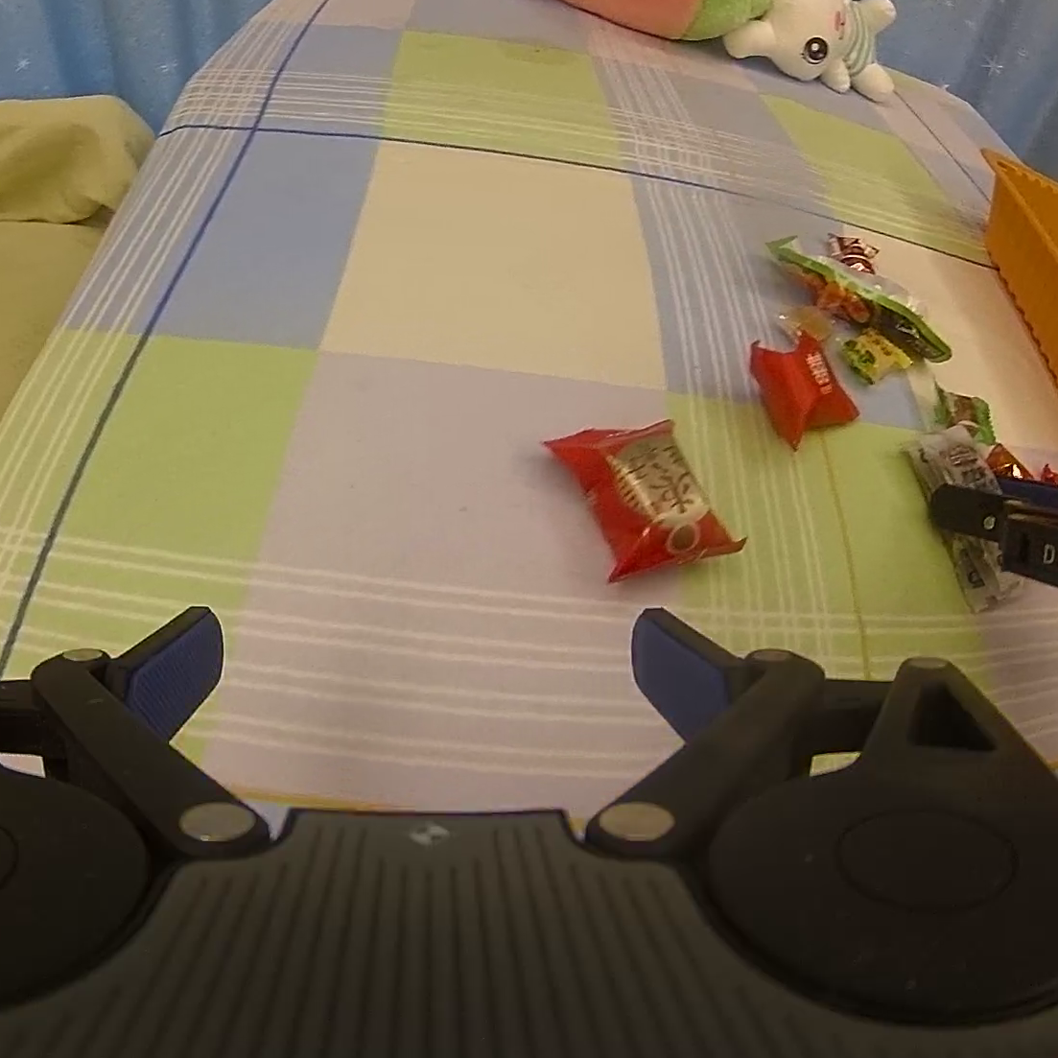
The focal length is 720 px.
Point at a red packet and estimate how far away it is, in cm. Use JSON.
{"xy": [646, 500], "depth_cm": 22.4}
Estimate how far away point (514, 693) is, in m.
0.213
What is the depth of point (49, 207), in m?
0.846
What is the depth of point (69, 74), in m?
0.850
